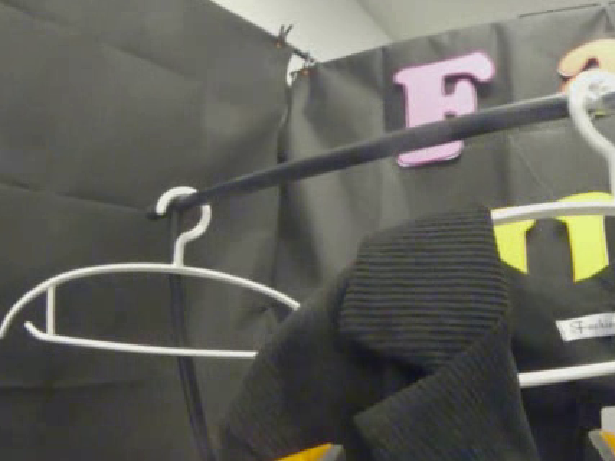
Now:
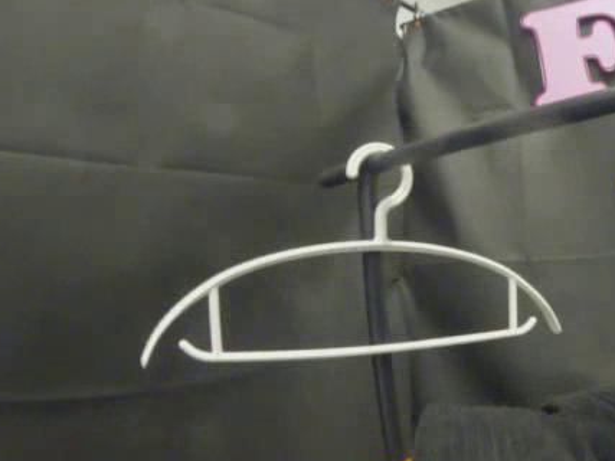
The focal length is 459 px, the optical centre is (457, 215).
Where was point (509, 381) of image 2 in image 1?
hidden
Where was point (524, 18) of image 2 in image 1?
[398, 73]
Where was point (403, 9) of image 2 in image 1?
[296, 57]
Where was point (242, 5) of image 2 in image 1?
[147, 49]
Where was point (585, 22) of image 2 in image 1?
[450, 80]
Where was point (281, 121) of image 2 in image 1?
[166, 160]
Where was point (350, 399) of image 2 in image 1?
[214, 416]
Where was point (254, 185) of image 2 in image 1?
[136, 216]
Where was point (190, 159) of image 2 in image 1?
[85, 189]
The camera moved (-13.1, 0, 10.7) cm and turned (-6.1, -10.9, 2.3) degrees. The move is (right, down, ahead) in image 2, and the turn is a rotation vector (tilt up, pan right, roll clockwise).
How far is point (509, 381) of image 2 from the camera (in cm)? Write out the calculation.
In image 1: hidden, so can't triangulate
Depth by eye ≈ 90.6 cm
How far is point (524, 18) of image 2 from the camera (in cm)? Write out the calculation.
In image 1: (398, 73)
Lens distortion: too large to triangulate
Depth by eye ≈ 110.8 cm
